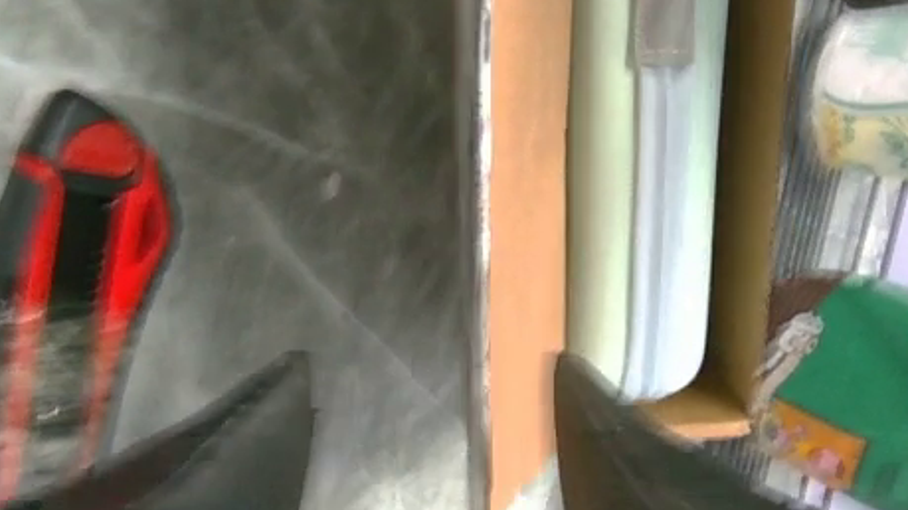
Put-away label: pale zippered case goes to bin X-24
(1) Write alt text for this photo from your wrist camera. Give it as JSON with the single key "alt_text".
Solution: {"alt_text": "Close view past two dark gripper fingers of a red and black tool on a grey surface, beside a pale zippered case in an open-topped brown box and a green pouch."}
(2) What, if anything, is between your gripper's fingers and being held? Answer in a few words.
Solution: Nothing is being held.
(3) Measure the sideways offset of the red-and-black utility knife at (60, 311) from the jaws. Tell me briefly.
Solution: Probably 88 mm to the left.
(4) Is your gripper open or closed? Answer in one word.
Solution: Open
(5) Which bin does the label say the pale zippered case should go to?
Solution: The label says it should go to bin X-24.
